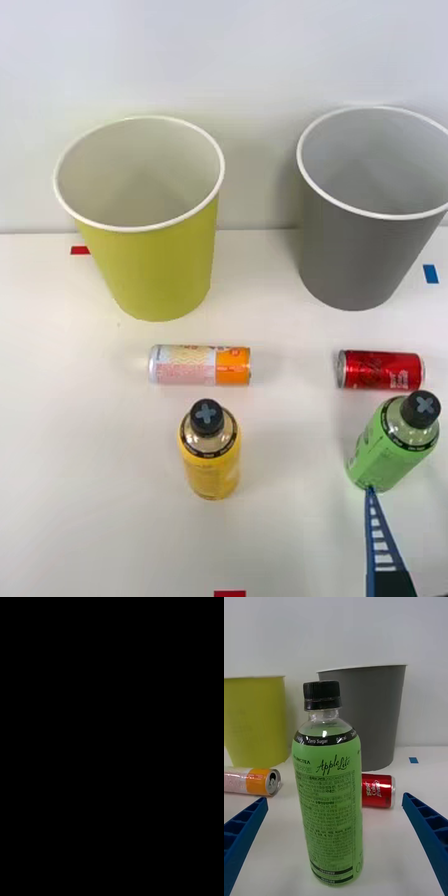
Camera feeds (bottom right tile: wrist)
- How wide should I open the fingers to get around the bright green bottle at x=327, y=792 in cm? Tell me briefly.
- 5.8 cm or so.
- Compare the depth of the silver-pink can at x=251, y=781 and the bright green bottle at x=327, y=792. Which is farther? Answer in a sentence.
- The silver-pink can is the farther one.
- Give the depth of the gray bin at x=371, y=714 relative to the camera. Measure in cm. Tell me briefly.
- Somewhere near 37.9 cm.
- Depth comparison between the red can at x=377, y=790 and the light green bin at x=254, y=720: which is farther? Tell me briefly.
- The light green bin, by depth.
